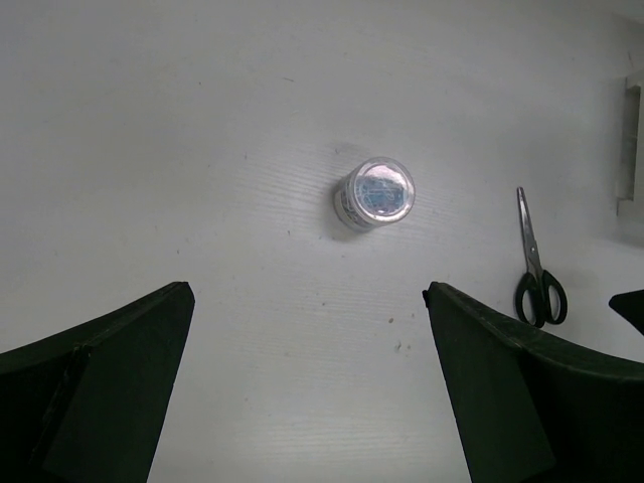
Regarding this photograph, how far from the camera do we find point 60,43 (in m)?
0.322

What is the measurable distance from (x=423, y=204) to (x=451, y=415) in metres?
0.215

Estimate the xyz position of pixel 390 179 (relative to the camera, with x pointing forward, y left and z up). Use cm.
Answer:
(34.7, -5.8, 6.0)

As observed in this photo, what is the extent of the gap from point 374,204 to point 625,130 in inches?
15.32

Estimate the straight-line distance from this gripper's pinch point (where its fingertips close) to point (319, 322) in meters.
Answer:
0.222

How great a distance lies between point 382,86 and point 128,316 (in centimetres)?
36.8

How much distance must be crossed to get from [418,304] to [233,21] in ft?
1.061

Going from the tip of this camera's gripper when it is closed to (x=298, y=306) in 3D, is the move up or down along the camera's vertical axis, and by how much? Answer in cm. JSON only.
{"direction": "down", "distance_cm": 3.8}

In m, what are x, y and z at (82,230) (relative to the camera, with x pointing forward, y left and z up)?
(0.315, 0.196, 0.013)

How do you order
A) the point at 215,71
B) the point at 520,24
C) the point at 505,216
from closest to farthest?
the point at 215,71 < the point at 505,216 < the point at 520,24

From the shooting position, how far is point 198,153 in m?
0.346

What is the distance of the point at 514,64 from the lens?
45.4 centimetres

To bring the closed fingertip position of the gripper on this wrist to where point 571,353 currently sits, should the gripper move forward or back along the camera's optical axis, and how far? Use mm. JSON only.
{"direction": "back", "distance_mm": 70}

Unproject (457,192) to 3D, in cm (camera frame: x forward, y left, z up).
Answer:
(41.8, -14.1, 5.8)

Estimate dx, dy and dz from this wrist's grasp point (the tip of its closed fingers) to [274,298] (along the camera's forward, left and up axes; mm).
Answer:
(206, 40, -30)

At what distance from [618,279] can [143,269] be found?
1.734 ft

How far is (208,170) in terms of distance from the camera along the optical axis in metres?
0.347

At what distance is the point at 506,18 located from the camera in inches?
17.97

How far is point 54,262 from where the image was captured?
1.012ft

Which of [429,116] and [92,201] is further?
[429,116]

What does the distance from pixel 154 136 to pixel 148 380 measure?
278mm

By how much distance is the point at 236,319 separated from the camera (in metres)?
0.344

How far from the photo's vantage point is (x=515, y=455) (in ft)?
0.274

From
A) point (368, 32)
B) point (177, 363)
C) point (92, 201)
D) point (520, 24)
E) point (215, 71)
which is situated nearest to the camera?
point (177, 363)

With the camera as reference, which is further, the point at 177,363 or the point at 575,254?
the point at 575,254

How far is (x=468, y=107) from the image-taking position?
431 mm
